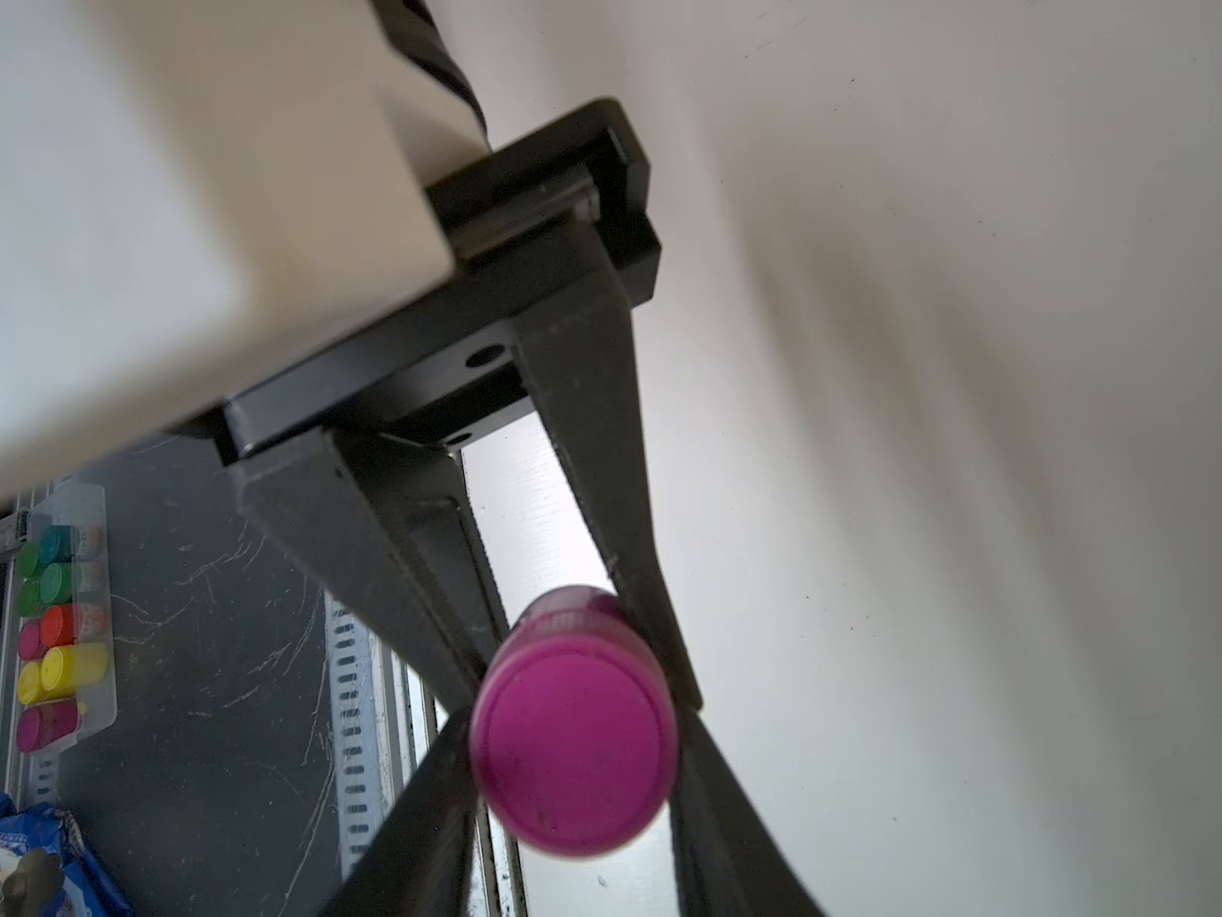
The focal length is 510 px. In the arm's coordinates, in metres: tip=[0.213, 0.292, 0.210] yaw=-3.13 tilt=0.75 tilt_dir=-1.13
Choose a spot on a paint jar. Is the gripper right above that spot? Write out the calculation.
Paint jar: pixel (564, 615)
Going straight down, the gripper lands at: (560, 745)
Offset right in the image: about 0.004 m
Offset up in the image: about 0.022 m
Image right, in the arm's axes = (cos(yaw), sin(yaw)) = (cos(-3.13), sin(-3.13)) = (-1.000, -0.012)
Image up, in the arm's axes = (-sin(yaw), cos(yaw)) = (0.012, -1.000)
Move = offset right * image right + offset up * image up = 0.004 * (-1.000, -0.012) + 0.022 * (0.012, -1.000) = (-0.004, -0.022) m
New position = tip + move = (0.213, 0.292) + (-0.004, -0.022) = (0.209, 0.270) m
Distance to move = sqrt((-0.004)^2 + (-0.022)^2) = 0.022 m
Lined up (within 0.02 m)? 0.022 >= 0.02, so no
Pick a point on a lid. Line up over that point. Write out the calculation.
Lid: pixel (572, 742)
Going straight down, the gripper lands at: (560, 745)
Offset right in the image: about 0.007 m
Offset up in the image: about 0.005 m
Image right, in the arm's axes = (cos(yaw), sin(yaw)) = (cos(-3.13), sin(-3.13)) = (-1.000, -0.012)
Image up, in the arm's axes = (-sin(yaw), cos(yaw)) = (0.012, -1.000)
Move = offset right * image right + offset up * image up = 0.007 * (-1.000, -0.012) + 0.005 * (0.012, -1.000) = (-0.007, -0.005) m
New position = tip + move = (0.213, 0.292) + (-0.007, -0.005) = (0.206, 0.287) m
Distance to move = sqrt((-0.007)^2 + (-0.005)^2) = 0.009 m
Lined up before moving (within 0.02 m)? 0.009 < 0.02, so yes
